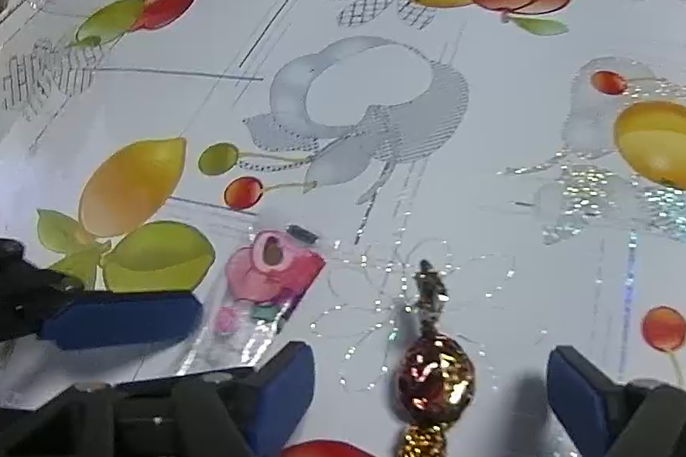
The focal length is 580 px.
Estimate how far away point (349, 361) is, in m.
0.19
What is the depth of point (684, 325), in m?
0.18
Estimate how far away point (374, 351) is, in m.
0.19
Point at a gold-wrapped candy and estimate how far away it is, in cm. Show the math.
Pixel: (436, 375)
Endpoints: (398, 376), (474, 391)
Size in pixels = √((474 − 398)² + (391 − 376)²) = 77 px
True size ≈ 2.3 cm
Distance from the camera = focal length × true size ÷ size in pixels = 580 × 2.3 ÷ 77 = 17.3 cm
